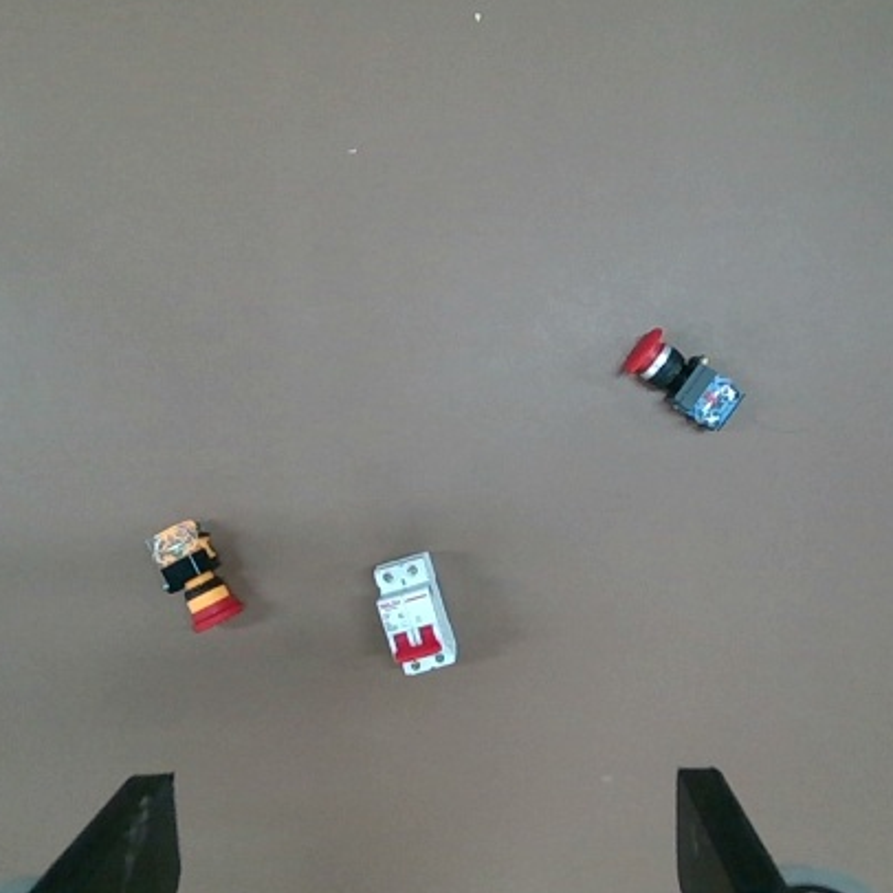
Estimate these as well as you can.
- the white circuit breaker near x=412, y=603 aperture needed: 0.04 m
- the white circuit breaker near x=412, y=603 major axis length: 0.08 m
